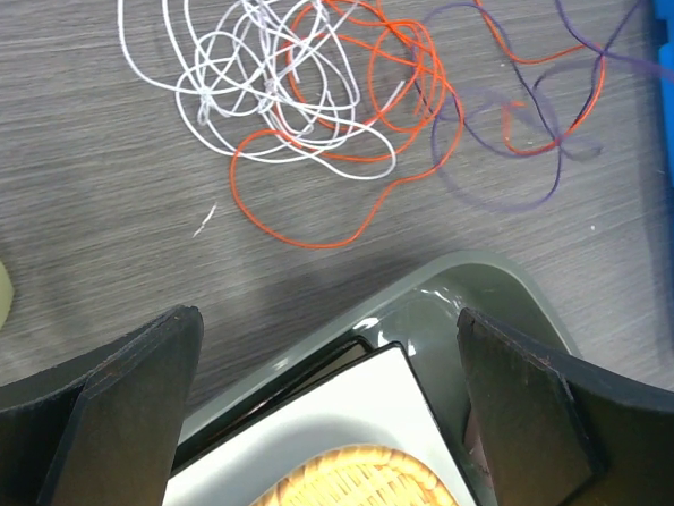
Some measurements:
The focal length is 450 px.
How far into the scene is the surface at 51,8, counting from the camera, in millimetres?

About 254 millimetres

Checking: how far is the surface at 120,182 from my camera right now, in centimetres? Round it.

About 26 centimetres

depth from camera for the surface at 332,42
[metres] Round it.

About 0.31 metres

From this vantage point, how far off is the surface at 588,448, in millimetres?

About 73 millimetres

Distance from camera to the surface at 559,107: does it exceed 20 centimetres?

Yes

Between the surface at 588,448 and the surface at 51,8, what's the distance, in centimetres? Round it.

About 32 centimetres

